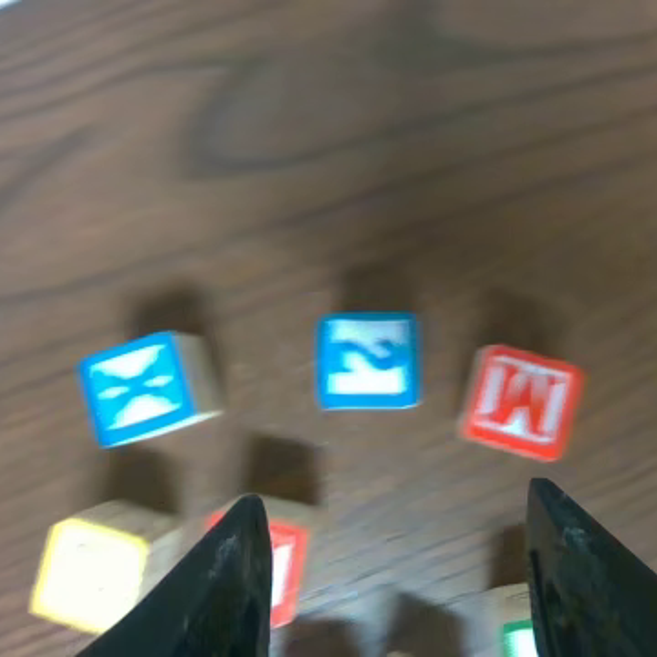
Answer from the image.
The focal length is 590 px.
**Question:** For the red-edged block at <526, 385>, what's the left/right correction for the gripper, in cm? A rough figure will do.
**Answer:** right: 4

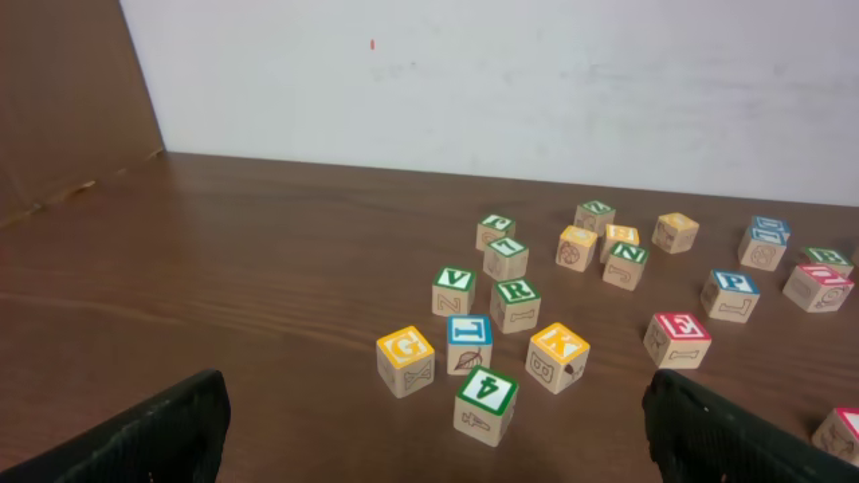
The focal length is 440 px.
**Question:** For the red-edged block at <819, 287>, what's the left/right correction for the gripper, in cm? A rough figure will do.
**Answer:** right: 33

